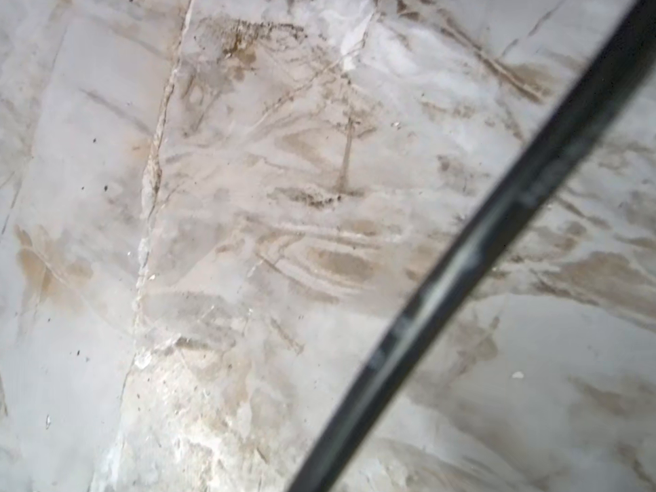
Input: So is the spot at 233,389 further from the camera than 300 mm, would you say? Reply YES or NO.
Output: NO
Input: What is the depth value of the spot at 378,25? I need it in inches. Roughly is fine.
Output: approximately 8 in
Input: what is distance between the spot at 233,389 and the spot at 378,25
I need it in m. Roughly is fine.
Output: approximately 0.16 m
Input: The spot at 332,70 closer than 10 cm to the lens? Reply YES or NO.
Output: NO
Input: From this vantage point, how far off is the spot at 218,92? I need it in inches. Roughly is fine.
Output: approximately 9 in
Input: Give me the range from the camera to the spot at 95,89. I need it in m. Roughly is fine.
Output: approximately 0.24 m
